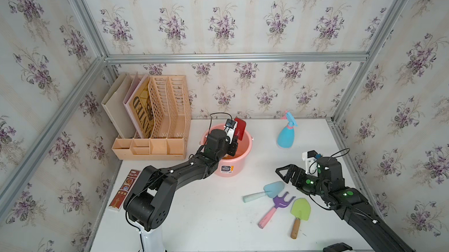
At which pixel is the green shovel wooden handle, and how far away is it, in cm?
(300, 208), 88.9 cm
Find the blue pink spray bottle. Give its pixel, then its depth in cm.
(286, 140), 110.0 cm
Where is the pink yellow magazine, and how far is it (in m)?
(138, 102), 0.943 m
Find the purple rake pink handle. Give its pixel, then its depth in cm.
(278, 202), 91.0 cm
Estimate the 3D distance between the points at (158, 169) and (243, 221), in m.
0.472
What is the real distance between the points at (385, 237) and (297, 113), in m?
0.872
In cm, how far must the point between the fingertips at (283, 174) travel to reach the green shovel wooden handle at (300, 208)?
19.7
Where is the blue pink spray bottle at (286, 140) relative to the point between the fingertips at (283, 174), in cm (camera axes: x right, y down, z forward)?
8.8, -13.0, 28.9
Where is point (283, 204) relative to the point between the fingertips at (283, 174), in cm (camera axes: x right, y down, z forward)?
2.2, 13.8, 7.9
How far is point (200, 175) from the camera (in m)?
0.665
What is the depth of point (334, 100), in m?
1.192
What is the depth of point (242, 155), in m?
0.849
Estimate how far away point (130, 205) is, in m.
0.506
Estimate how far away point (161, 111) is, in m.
1.198
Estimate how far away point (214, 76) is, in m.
1.080
